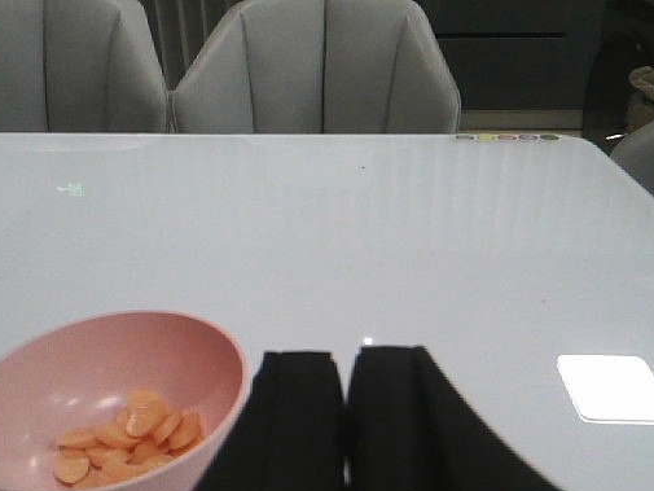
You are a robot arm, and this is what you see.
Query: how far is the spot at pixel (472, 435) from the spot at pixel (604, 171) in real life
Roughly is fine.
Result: 28 inches
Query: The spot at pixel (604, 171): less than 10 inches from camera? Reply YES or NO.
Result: NO
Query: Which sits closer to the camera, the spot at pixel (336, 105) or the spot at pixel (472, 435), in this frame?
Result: the spot at pixel (472, 435)
